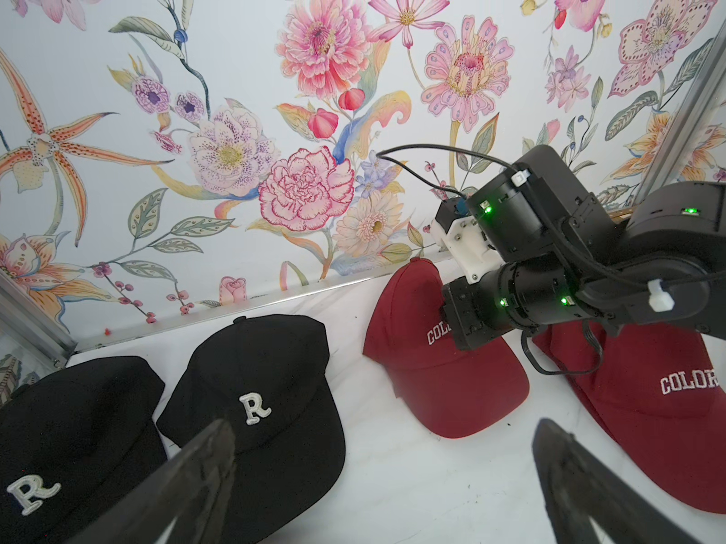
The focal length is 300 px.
For the surface at 682,75 and the surface at 494,293, whose distance to the camera is larger? Return JSON. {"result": "surface at 682,75"}
How far away from the viewer does the surface at 157,138 sit in cm? Return JSON. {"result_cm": 41.1}
The surface at 655,340: more than 10 cm from the lens or not? Return JSON. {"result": true}
What is the direct line distance between the surface at 157,138 and the surface at 682,75 in cm? Return JSON. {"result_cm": 89.0}
What's the distance from my viewpoint to the surface at 158,80 in cm? Return JSON. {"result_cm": 37.6}
Guess how far the surface at 628,348 is from the lens. I need it in cm. Return JSON. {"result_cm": 32.3}
How much distance separates the camera from the surface at 80,77 in cm? Return JSON. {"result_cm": 35.9}
How far apart are the surface at 158,80 and the surface at 628,348 in real space, point to point in cm? Return JSON. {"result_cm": 61.6}
